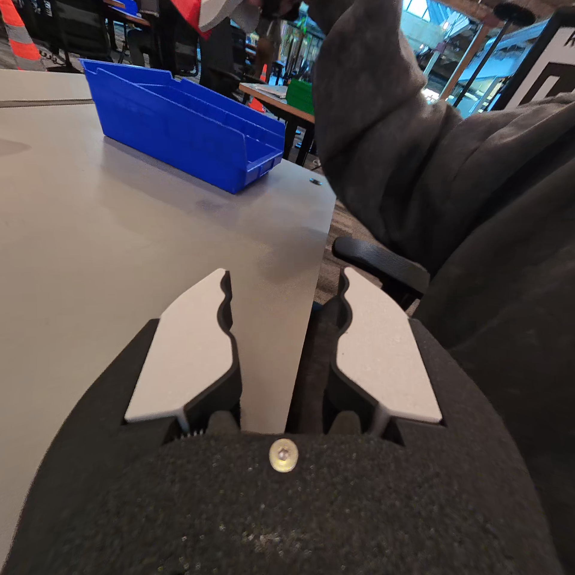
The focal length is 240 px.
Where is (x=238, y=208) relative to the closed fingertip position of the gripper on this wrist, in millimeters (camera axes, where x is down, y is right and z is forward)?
(-125, -83, 267)

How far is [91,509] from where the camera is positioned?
0.138ft

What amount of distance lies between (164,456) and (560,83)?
0.77 metres

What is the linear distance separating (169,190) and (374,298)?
1.276ft

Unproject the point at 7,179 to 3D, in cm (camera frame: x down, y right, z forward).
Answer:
(-12.7, -33.0, 28.4)

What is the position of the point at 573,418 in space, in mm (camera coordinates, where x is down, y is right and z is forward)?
(82, 179, 151)

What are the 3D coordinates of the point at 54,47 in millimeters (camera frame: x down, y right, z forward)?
(-2127, -2061, 2138)

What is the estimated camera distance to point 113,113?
1.321ft

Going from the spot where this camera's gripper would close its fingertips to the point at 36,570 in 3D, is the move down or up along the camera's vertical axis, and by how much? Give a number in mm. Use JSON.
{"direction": "down", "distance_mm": 55}

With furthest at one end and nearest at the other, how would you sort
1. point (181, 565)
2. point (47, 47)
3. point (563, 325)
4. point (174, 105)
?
point (47, 47) → point (174, 105) → point (563, 325) → point (181, 565)

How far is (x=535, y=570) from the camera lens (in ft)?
0.13

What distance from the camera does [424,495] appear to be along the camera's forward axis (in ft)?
0.14

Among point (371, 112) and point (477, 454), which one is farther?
point (371, 112)

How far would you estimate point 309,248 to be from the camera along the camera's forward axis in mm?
389

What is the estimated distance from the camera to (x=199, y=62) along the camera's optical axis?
3580 millimetres

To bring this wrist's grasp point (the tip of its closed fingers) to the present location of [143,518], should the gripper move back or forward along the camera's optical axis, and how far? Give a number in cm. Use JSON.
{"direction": "back", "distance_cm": 10.2}

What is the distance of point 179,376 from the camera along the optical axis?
0.07 meters

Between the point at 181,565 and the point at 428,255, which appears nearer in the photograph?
the point at 181,565

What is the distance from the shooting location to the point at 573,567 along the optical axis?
0.13 meters

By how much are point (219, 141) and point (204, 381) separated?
411 millimetres

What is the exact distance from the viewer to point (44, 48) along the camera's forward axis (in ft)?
8.44

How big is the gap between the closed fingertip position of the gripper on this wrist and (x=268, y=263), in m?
0.19

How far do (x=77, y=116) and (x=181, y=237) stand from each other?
15.78 inches

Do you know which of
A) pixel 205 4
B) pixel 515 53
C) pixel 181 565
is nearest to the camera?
pixel 181 565

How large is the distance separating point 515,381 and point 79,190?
0.50 m

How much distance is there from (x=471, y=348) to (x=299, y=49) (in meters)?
4.98
